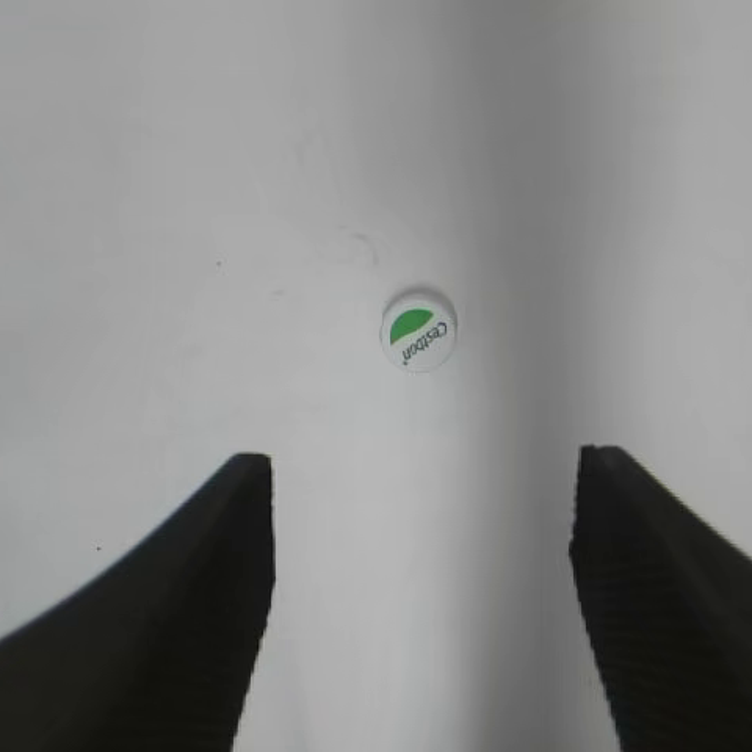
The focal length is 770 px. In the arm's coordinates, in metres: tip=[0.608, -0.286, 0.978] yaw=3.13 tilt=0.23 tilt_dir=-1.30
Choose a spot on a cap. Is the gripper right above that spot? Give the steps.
Cap: pixel (417, 331)
Where the gripper would land: (447, 317)
Error right in the picture ≈ -0.012 m
Error up in the picture ≈ -0.005 m
Picture right, in the arm's axes = (cos(yaw), sin(yaw)) = (cos(3.13), sin(3.13)) = (-1.000, 0.012)
Picture up, in the arm's axes = (-sin(yaw), cos(yaw)) = (-0.012, -1.000)
Move = error right × picture right + error up × picture up = -0.012 × (-1.000, 0.012) + (-0.005) × (-0.012, -1.000) = (0.012, 0.005) m
Target = tip + move = (0.608, -0.286) + (0.012, 0.005) = (0.620, -0.281) m
Distance to move = √(0.012² + 0.005²) = 0.013 m
Lined up (within 0.02 m)? 0.013 < 0.02, so yes
